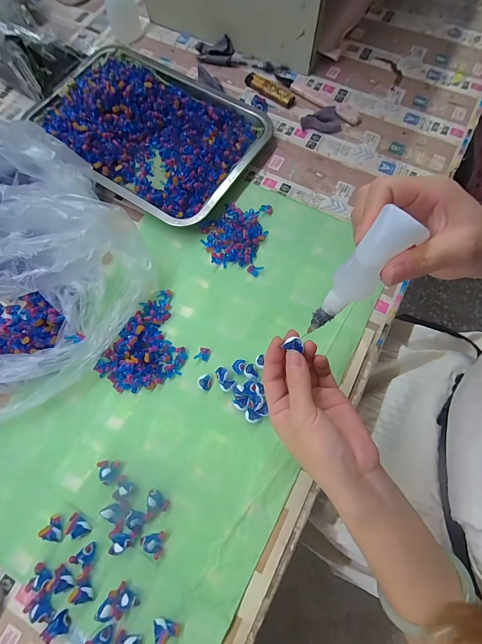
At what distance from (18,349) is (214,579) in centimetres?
30.1

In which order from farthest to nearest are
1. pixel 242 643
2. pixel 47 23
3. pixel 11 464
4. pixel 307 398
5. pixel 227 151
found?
pixel 47 23 → pixel 227 151 → pixel 11 464 → pixel 242 643 → pixel 307 398

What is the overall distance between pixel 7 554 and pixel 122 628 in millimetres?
128

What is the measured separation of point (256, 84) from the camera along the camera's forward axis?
0.458m

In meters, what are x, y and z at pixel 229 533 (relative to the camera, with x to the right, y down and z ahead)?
(-0.011, 0.198, 0.286)

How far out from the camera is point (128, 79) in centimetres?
42.6

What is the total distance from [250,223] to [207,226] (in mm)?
55

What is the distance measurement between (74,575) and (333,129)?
0.595 meters

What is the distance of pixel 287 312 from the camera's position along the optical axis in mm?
348

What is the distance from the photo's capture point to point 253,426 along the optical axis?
1.018 feet

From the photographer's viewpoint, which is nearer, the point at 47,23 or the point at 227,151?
the point at 227,151

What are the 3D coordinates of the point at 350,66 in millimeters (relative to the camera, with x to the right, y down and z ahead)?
(168, -394, 472)

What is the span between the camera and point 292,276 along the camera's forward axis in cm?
36.2

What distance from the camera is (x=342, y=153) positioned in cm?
42.0

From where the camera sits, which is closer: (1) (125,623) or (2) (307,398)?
(2) (307,398)

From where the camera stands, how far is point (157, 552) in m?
0.278

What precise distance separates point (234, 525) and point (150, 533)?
79mm

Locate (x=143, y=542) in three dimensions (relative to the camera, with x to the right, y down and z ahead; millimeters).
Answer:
(-88, 199, 275)

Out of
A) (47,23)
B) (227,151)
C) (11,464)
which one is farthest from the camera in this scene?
(47,23)

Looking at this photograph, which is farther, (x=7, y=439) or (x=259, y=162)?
(x=259, y=162)

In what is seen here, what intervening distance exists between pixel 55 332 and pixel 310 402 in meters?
0.280

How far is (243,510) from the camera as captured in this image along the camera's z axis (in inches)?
11.45

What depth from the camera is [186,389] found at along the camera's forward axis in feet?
1.074
